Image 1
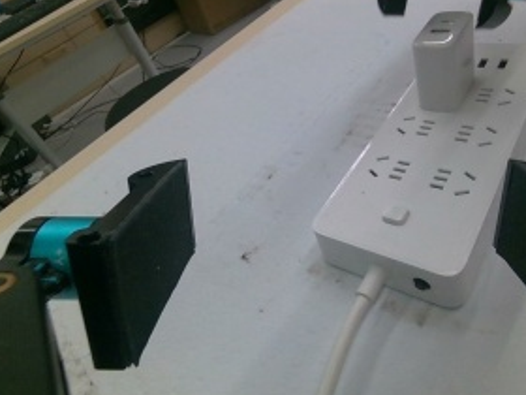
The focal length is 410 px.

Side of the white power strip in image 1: right.
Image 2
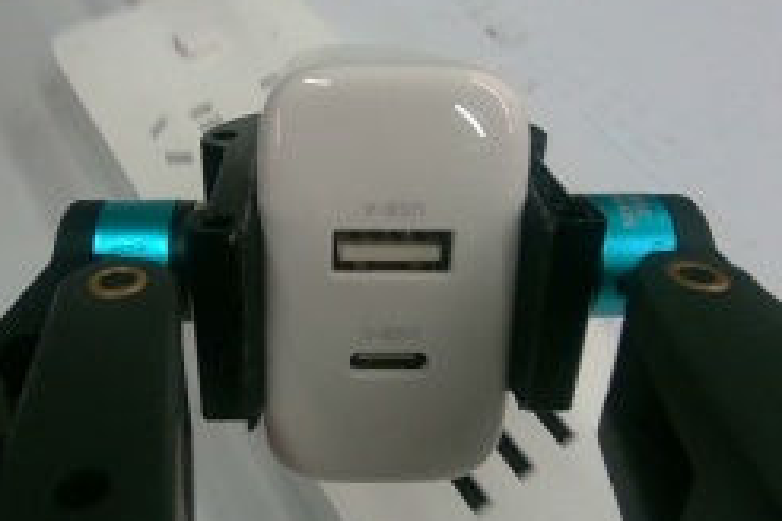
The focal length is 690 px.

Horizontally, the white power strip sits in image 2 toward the left.
